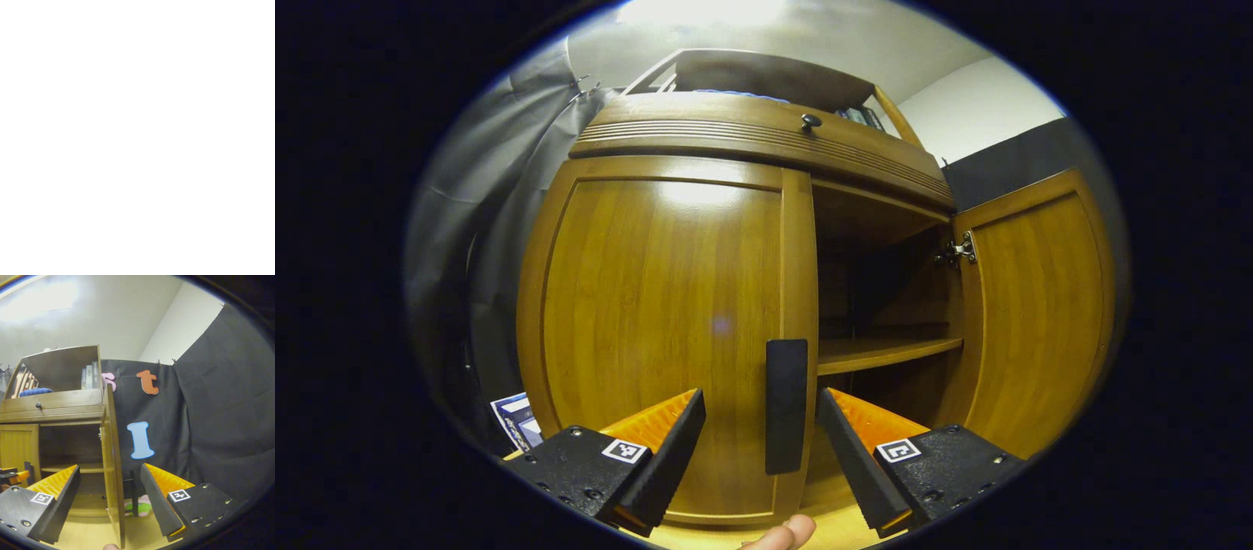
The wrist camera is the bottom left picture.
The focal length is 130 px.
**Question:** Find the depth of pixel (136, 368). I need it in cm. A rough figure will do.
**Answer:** Close to 115 centimetres.

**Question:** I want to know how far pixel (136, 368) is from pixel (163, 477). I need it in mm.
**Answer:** 1188 millimetres

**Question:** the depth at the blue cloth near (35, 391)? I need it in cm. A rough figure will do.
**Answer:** Maybe 43 centimetres.

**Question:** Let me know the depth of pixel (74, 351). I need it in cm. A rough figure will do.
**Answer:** The camera is 63 centimetres from pixel (74, 351).

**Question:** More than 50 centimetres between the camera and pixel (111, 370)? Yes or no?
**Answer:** yes

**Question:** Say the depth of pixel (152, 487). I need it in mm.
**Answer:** 104 millimetres from the camera.

